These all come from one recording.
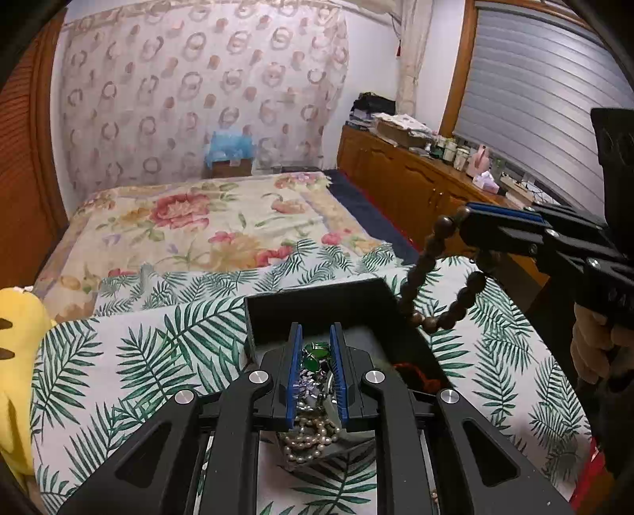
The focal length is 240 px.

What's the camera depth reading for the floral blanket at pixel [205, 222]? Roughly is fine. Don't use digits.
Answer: Thirty-three inches.
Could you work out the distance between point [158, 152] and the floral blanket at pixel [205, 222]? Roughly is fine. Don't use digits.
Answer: Forty-six inches.
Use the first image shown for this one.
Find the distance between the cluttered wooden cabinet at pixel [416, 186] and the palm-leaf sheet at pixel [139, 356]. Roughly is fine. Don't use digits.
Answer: Sixty-three inches.
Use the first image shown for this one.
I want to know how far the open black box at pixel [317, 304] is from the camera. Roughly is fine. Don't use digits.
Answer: Eight inches.
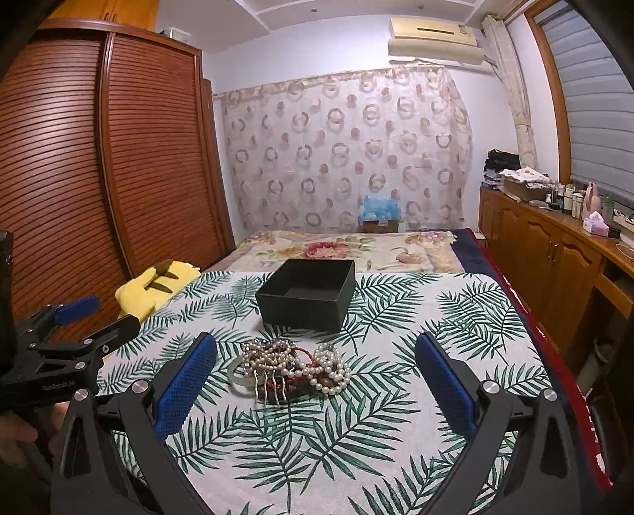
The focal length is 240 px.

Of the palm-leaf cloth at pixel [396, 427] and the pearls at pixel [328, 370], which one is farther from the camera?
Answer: The pearls.
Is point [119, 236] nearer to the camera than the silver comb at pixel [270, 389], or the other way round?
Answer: The silver comb at pixel [270, 389].
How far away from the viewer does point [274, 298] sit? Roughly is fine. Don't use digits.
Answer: Fourteen inches.
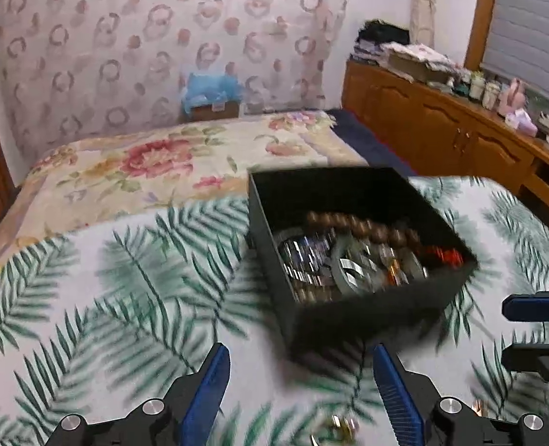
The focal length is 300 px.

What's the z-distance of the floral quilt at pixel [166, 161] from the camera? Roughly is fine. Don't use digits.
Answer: Thirty-nine inches.
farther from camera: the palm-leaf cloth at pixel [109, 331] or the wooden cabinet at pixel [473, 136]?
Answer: The wooden cabinet.
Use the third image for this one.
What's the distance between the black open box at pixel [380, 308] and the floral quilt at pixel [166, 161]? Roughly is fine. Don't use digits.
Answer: Thirty-nine inches.
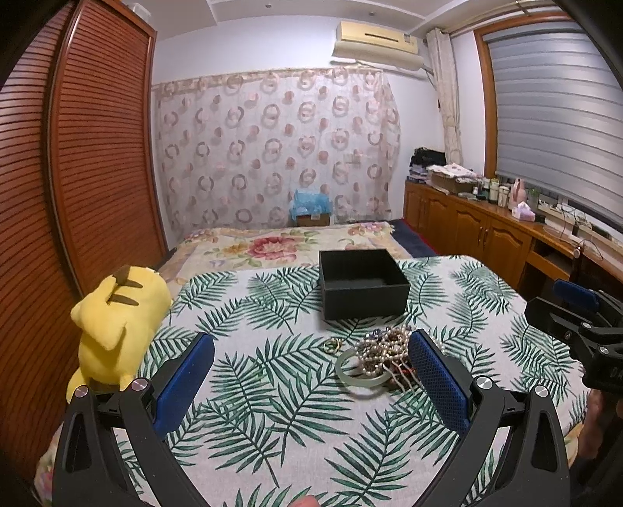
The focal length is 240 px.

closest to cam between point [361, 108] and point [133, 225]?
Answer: Point [133, 225].
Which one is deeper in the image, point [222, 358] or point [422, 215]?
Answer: Point [422, 215].
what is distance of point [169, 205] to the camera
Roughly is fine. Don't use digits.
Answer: Seventy-eight inches.
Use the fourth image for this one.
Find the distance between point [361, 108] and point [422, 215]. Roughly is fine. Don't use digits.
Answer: Forty-six inches.
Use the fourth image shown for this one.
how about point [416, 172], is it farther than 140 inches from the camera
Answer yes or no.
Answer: No.
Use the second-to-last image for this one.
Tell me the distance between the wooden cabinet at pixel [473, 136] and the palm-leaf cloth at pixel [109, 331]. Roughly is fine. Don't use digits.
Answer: Sixty-one inches.
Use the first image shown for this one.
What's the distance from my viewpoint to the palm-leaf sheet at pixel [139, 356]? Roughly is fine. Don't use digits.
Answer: Seven inches.
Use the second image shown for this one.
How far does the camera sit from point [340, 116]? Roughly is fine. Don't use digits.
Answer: Seventy-three inches.
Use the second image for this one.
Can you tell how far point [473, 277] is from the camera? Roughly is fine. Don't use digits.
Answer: Sixteen inches.
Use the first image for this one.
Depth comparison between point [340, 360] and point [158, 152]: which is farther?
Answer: Point [158, 152].
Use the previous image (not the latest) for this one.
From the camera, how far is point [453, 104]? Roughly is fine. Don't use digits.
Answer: Forty-nine inches.
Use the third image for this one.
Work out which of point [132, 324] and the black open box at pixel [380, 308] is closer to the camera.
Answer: The black open box at pixel [380, 308].
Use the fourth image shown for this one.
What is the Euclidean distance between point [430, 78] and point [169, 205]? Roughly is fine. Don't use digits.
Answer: One hundred nineteen inches.
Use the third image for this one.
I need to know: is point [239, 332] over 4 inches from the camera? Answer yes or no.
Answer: Yes.
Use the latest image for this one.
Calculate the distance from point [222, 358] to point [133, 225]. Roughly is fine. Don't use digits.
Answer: Forty inches.
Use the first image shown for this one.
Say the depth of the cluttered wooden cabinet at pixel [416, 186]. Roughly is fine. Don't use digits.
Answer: Fifty-five inches.
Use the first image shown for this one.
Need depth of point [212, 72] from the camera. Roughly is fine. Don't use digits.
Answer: Forty-seven inches.
